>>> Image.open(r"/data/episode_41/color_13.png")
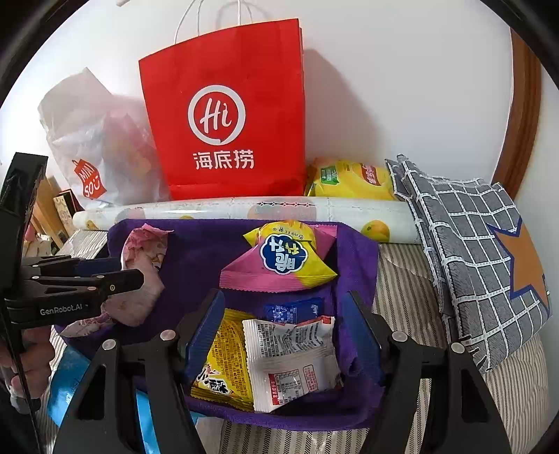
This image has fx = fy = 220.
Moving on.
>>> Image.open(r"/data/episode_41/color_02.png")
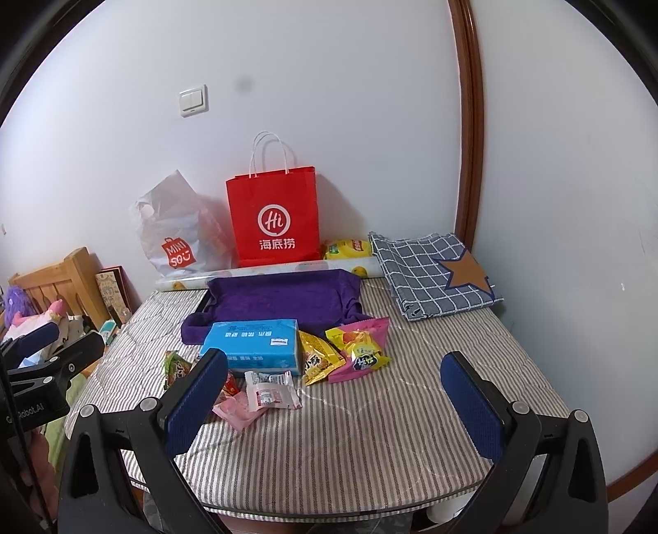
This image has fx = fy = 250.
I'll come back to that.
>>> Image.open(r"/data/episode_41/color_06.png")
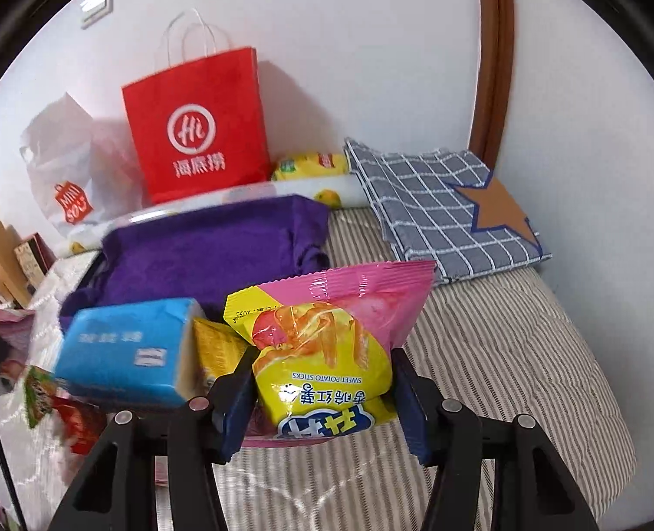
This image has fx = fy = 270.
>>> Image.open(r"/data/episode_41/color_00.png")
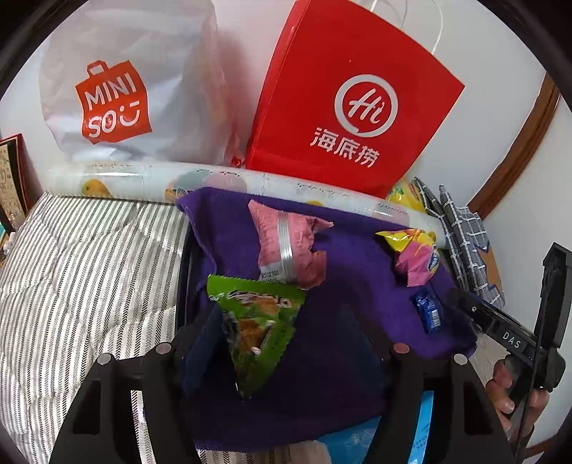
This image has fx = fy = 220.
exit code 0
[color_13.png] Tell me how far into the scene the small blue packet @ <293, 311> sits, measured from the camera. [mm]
180
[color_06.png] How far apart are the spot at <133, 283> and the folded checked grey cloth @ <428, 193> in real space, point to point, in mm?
446
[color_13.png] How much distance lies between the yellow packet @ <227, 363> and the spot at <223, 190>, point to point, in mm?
247
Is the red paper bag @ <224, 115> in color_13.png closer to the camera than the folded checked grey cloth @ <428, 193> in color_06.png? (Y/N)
Y.
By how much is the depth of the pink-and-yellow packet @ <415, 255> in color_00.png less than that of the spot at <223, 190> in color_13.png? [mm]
91
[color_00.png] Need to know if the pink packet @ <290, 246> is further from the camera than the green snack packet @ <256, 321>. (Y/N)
Y.
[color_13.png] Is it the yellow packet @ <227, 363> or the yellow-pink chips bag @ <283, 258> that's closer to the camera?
yellow packet
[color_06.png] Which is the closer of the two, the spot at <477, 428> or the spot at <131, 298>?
spot at <477, 428>
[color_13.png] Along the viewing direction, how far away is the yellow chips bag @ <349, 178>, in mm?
308
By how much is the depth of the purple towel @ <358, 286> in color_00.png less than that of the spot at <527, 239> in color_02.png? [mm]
245
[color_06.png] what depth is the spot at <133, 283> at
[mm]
292
